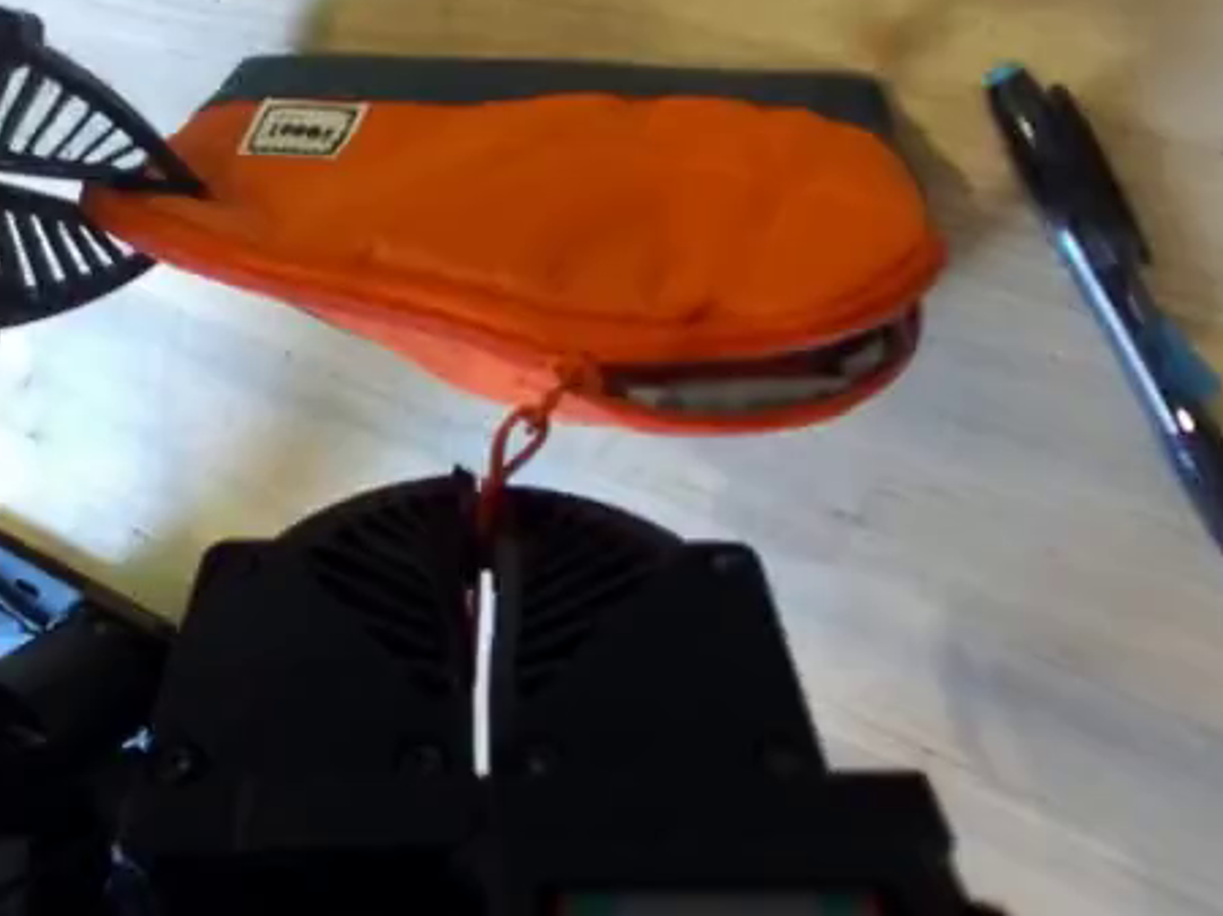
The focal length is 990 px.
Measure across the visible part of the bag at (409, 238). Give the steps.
Physical size ≈ 21.2 cm
Edge pixels: (97, 225), (942, 261)
Apparent size = √((942 - 97)² + (261 - 225)²) = 846 px
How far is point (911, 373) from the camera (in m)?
0.27
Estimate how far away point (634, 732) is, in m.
0.11
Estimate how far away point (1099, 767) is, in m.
0.28
